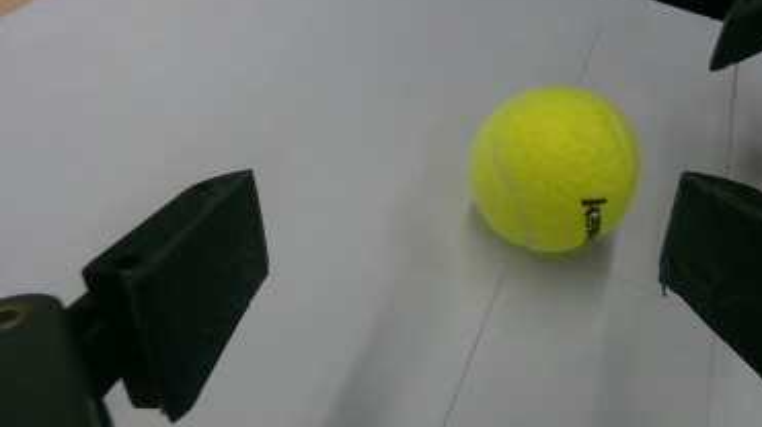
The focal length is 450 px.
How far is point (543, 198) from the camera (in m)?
0.156
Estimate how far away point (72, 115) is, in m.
0.211
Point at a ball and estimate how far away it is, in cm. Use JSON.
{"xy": [555, 169], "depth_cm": 15.3}
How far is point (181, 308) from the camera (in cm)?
6.8
